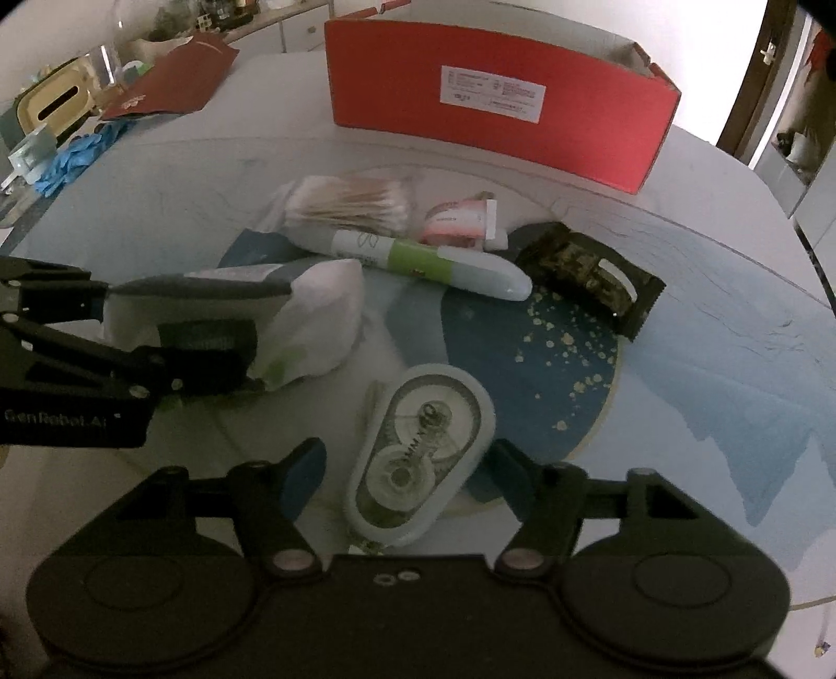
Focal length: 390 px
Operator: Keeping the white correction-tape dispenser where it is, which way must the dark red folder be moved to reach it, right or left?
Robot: right
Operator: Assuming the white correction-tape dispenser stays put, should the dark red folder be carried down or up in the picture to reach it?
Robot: down
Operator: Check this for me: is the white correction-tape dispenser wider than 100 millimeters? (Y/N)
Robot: N
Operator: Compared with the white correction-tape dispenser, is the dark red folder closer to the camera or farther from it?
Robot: farther
